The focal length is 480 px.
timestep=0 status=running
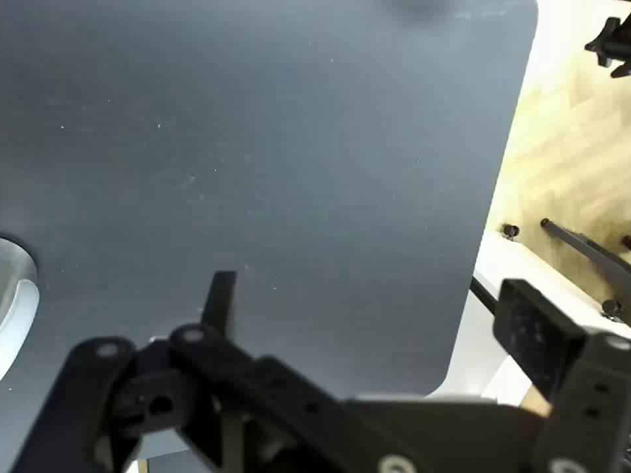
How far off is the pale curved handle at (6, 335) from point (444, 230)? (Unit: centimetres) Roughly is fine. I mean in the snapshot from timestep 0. 58 cm
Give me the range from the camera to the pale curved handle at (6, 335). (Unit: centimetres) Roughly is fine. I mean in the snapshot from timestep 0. 39 cm
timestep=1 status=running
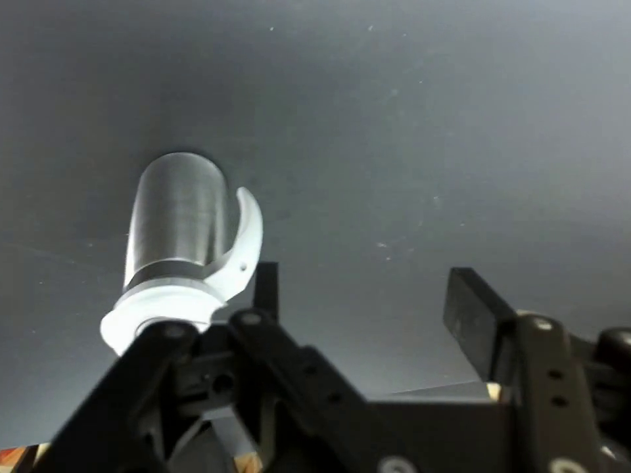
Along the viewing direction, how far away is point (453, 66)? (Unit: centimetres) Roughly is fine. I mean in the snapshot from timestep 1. 53 cm
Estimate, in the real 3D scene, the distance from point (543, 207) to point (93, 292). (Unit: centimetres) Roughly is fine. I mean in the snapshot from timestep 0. 194 cm
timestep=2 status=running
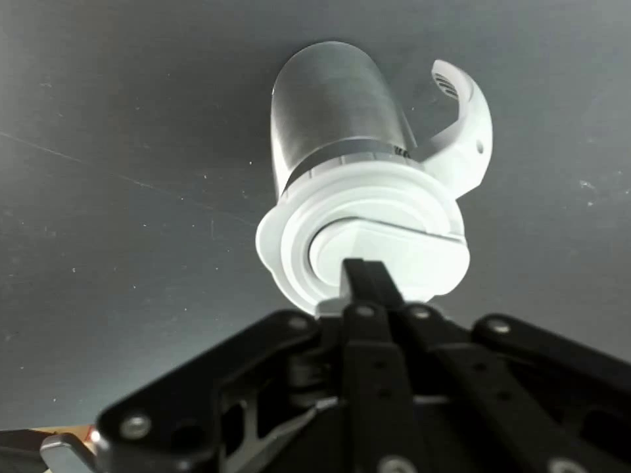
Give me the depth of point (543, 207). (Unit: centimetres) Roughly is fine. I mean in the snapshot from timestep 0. 209 cm
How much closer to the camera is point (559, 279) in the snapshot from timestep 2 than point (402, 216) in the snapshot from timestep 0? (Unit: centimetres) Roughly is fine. 16 cm
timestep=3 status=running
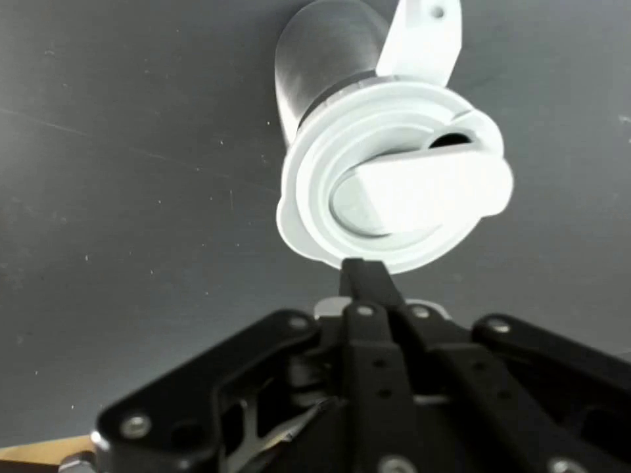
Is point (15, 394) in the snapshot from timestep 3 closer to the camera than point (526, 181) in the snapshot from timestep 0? Yep
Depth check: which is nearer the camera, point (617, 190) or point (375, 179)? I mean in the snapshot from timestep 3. Point (375, 179)
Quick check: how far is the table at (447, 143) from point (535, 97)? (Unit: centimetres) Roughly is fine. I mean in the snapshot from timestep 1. 11 cm
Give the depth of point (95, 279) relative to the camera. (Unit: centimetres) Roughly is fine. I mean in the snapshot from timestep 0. 59 cm
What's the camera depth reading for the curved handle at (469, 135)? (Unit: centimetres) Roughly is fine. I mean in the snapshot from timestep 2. 23 cm
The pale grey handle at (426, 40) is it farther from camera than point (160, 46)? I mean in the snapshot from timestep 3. Nope
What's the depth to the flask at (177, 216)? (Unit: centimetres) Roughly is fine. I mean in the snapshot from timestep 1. 42 cm
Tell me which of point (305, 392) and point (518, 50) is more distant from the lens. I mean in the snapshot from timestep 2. Point (518, 50)
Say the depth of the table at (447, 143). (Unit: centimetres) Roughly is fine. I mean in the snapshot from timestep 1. 58 cm
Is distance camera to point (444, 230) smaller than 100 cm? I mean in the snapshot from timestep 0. Yep
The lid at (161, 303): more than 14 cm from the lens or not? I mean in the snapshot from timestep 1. Yep
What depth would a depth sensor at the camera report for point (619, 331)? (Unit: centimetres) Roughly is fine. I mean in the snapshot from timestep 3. 59 cm
